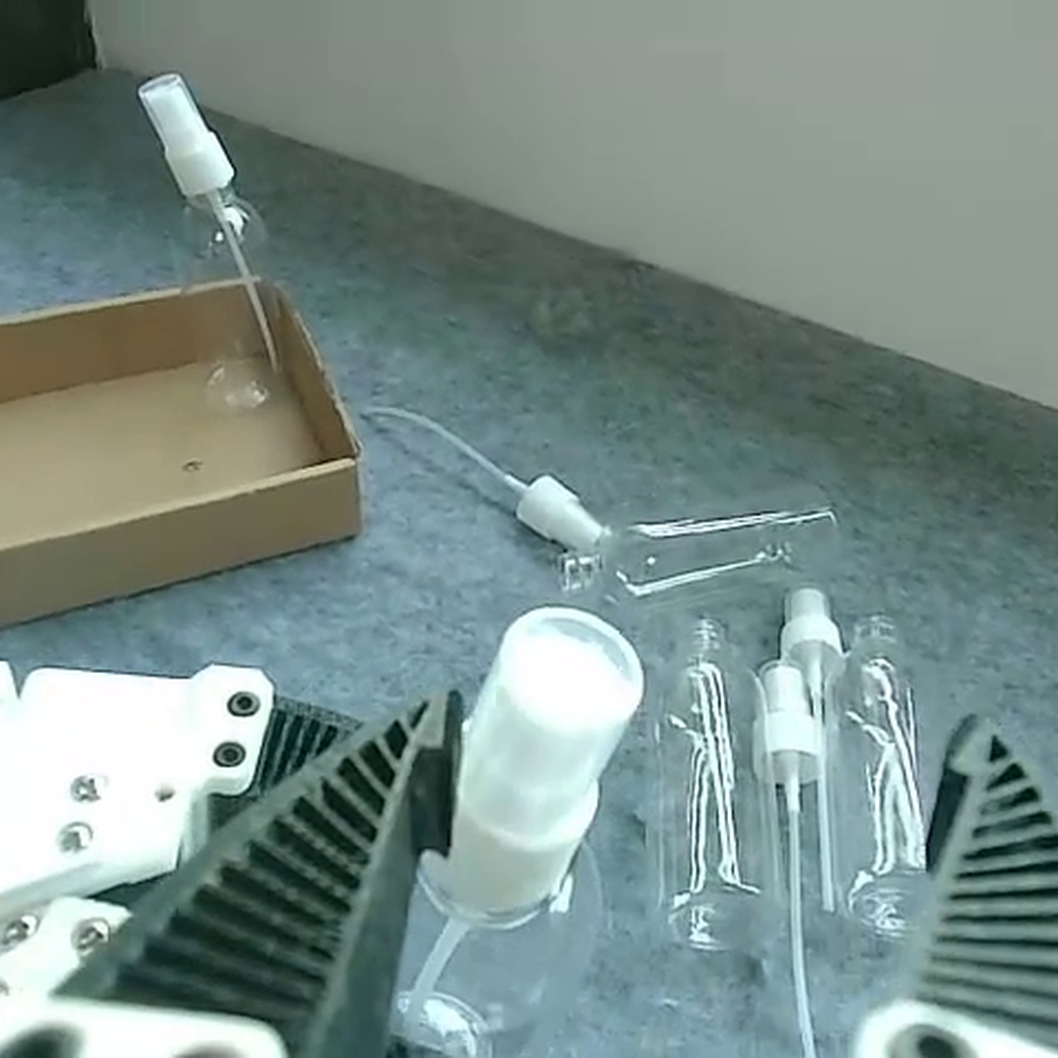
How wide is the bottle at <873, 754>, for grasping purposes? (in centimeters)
3.0 cm
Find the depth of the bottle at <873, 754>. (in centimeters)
35.8 cm
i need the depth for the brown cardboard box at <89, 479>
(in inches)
17.1 in
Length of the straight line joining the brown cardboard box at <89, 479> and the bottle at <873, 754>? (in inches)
13.4 in
